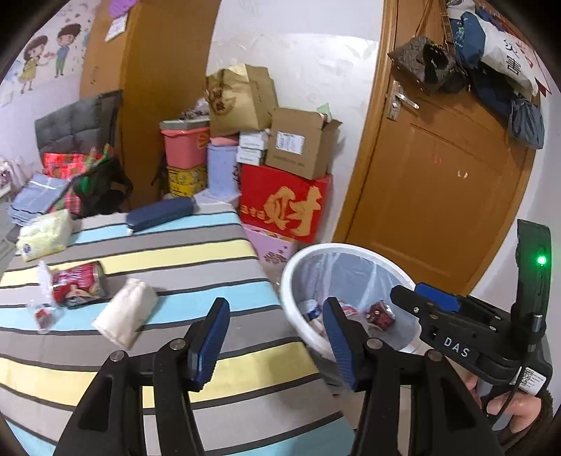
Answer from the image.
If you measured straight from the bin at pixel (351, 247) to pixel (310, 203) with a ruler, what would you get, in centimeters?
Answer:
53.5
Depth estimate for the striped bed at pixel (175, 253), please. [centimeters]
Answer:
31.8
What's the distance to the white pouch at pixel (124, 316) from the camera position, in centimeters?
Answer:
18.0
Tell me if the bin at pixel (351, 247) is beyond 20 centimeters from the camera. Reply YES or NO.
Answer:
YES
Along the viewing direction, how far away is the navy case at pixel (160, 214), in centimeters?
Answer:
36.7
